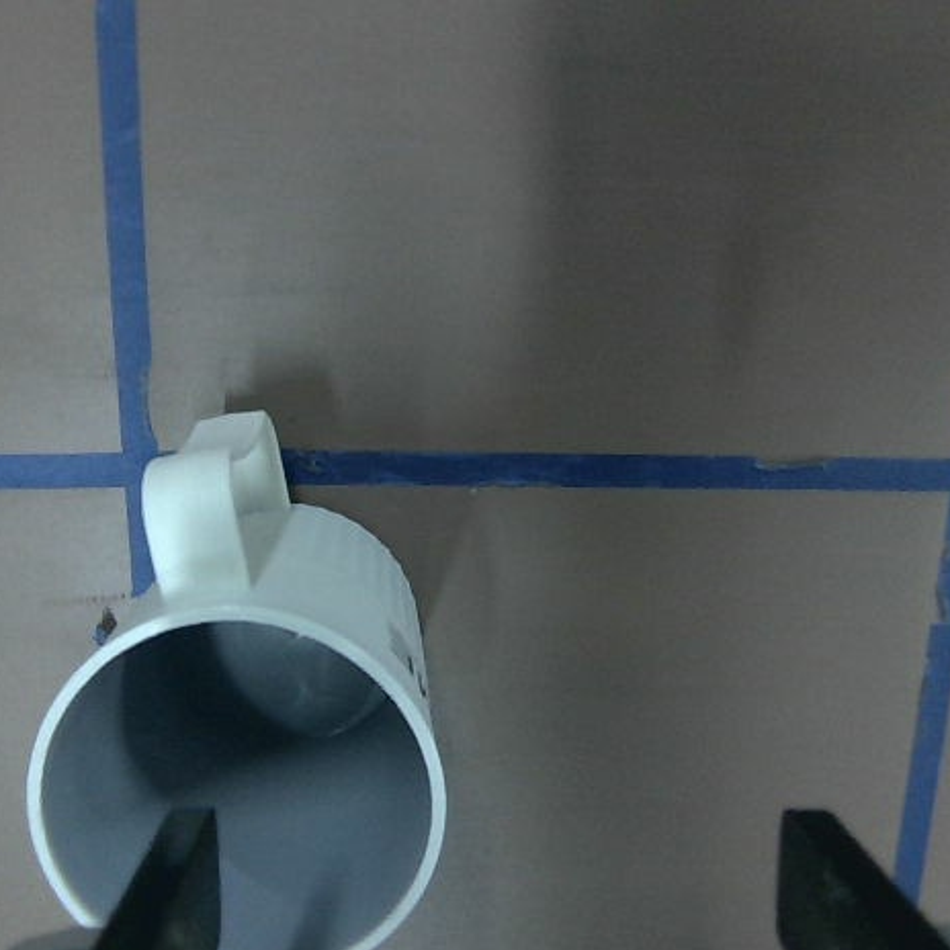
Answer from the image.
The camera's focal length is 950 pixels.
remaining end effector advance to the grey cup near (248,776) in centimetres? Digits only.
9.9
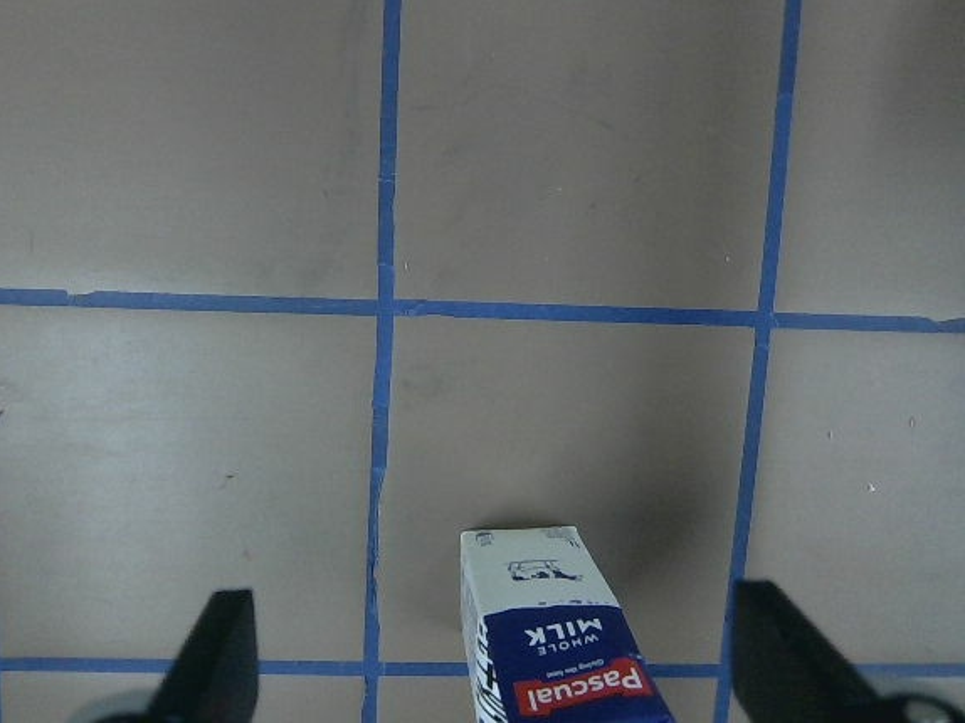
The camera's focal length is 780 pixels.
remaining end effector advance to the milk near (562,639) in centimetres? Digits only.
20.0
